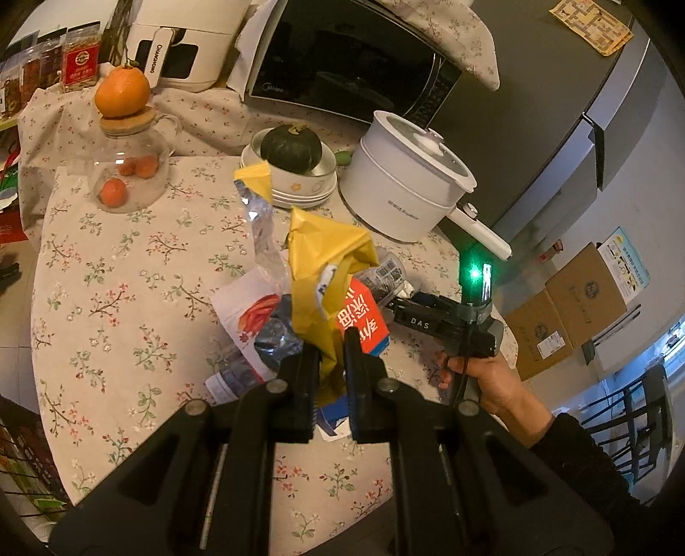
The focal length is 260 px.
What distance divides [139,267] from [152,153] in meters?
0.178

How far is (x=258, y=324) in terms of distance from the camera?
215 millimetres

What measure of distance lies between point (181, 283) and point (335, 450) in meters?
0.250

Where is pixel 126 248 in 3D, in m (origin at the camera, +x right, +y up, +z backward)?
(-0.253, 0.026, -0.254)

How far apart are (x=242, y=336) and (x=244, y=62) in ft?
1.631

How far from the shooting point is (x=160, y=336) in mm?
222

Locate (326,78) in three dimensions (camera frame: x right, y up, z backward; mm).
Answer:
(-9, 360, -401)

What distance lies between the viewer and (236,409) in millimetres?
65

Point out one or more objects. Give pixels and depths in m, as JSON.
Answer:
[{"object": "crumpled yellow wrapper", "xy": [319, 273], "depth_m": 0.104}, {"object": "orange", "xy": [147, 167], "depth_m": 0.294}]

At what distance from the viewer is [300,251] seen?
107 millimetres

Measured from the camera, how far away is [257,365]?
19.2 cm

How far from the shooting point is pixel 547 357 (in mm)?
797

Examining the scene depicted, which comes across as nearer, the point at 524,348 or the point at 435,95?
the point at 435,95

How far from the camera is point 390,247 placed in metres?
0.477

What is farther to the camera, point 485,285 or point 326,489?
point 485,285

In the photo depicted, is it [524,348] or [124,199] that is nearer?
[124,199]

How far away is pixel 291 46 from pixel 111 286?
0.446 m

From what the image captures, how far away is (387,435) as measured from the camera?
64 mm
